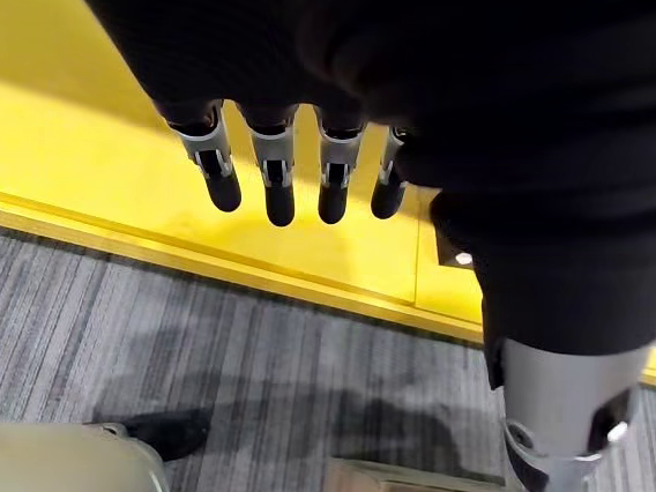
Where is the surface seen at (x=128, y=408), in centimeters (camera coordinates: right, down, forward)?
(-26.7, 21.9, 47.2)

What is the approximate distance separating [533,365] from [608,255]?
0.04 metres

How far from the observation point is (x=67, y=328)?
491 mm

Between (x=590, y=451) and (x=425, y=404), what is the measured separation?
53.6 cm

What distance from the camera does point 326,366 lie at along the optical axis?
0.56 m

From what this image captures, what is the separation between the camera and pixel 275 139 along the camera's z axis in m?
0.14

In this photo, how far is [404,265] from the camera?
43.2cm

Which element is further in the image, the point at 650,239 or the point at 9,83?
the point at 9,83

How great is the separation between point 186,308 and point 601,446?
53.7 centimetres

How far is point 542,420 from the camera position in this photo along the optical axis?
9.6 centimetres

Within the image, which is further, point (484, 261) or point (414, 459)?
point (414, 459)

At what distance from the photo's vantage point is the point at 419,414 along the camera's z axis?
57.1 cm

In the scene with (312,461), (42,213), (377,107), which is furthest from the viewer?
(312,461)

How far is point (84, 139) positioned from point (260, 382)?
37.9 cm

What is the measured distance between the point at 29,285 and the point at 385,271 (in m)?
0.48

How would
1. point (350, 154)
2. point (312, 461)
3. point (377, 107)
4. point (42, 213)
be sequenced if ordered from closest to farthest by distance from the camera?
1. point (377, 107)
2. point (350, 154)
3. point (42, 213)
4. point (312, 461)

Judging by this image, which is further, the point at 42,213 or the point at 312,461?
the point at 312,461

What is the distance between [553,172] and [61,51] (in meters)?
0.53

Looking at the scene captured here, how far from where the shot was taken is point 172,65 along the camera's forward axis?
0.219 ft

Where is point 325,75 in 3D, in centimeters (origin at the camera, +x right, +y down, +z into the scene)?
(0.0, -2.9, 6.3)

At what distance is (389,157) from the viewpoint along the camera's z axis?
0.13 meters

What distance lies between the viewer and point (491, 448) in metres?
0.58

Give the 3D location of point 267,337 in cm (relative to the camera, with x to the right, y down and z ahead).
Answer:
(-9.7, 14.8, 55.5)
